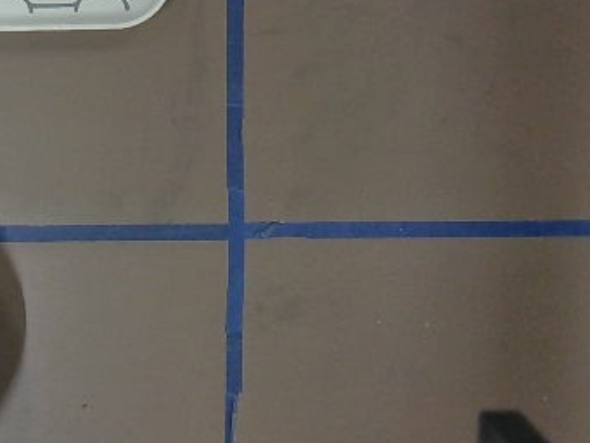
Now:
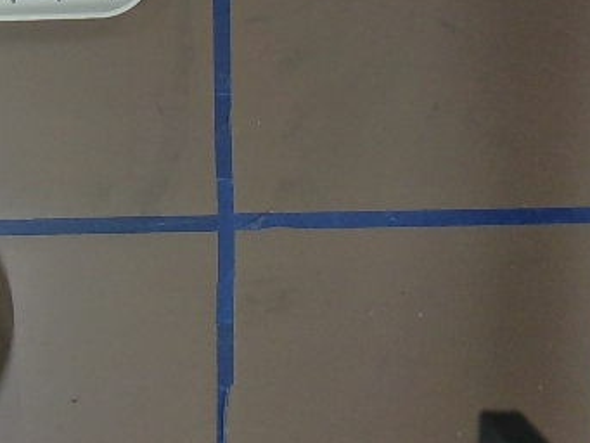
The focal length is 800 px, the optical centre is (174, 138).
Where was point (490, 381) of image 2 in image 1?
[495, 391]
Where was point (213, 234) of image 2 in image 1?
[224, 243]
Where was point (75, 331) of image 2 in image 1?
[86, 336]
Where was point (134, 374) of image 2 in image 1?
[144, 380]
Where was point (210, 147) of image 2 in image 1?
[222, 157]
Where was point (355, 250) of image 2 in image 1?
[363, 259]
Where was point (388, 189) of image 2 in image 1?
[396, 200]
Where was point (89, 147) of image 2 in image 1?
[103, 156]
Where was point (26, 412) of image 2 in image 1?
[37, 417]
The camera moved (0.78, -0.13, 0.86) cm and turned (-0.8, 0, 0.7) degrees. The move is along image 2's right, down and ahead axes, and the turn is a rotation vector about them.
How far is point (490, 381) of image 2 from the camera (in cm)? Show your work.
In image 1: (495, 391)
Lens distortion: small
Corrected for the turn = (495, 391) rotated by (0.8, 0, -0.7) degrees = (497, 375)
Shift in x = 497 - 490 = 7 px, too small to triangulate
Depth: about 49.3 cm
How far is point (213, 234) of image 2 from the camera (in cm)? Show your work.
In image 1: (224, 243)
Lens distortion: small
Corrected for the turn = (224, 243) rotated by (0.8, 0, -0.7) degrees = (225, 231)
Shift in x = 225 - 213 = 12 px
Pixels from centre = 225 - 174 = 51 px
Depth = (focal length * move right - pixels from centre * move ahead) / shift = (800 * 0.78 - 51 * 0.86) / 12 = (624 - 43.86) / 12 = 580.14 / 12 = 48.3 cm
